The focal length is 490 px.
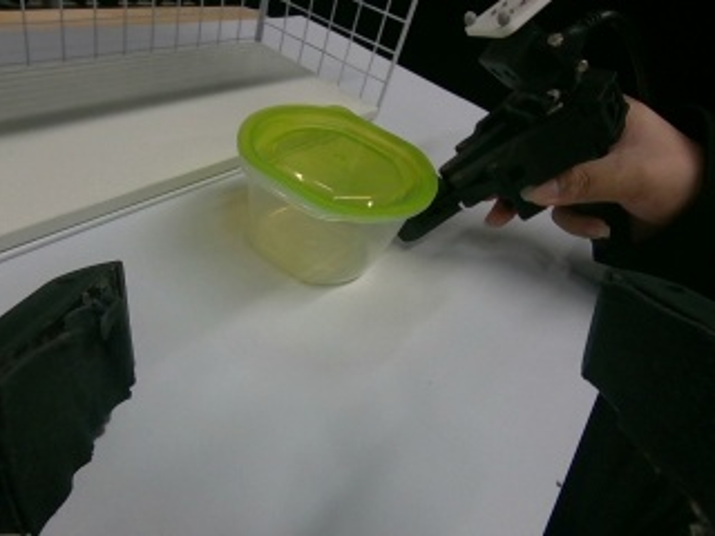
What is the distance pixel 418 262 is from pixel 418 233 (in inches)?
0.76

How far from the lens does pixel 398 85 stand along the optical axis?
0.55 metres

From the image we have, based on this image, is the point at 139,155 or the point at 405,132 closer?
the point at 139,155

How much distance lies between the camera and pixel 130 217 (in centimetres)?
25.6

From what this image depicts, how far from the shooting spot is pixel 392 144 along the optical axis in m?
0.28

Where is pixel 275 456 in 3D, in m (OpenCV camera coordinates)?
(-0.032, 0.073, 0.184)

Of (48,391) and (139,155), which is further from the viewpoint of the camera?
(139,155)

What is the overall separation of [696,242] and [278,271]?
243mm

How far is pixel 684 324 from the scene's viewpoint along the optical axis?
7.4 centimetres

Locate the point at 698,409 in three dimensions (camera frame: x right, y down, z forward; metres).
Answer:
(0.047, 0.020, 0.072)

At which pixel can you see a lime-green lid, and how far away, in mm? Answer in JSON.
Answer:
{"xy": [331, 168], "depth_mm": 278}

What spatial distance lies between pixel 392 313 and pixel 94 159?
18.8 centimetres

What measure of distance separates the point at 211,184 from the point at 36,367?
0.848 ft

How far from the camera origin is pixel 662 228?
30.3 centimetres

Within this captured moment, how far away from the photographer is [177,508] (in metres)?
0.16

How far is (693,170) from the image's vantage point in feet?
0.94

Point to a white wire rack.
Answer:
(63, 68)

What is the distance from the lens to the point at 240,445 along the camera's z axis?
0.597ft

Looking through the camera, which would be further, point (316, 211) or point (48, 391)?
point (316, 211)
